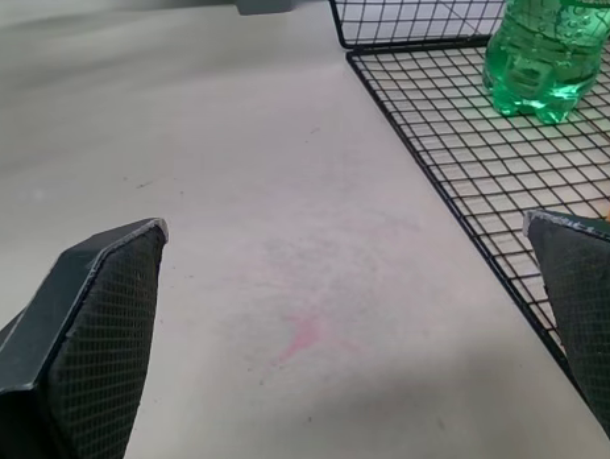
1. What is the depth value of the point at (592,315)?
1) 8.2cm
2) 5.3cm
1
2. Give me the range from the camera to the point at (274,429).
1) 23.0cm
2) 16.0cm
2
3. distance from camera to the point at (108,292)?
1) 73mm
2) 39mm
1
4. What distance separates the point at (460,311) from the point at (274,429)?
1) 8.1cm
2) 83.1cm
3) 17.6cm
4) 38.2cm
1
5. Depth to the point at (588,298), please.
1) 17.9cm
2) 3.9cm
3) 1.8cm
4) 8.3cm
4
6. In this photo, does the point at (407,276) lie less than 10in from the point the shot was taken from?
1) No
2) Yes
2
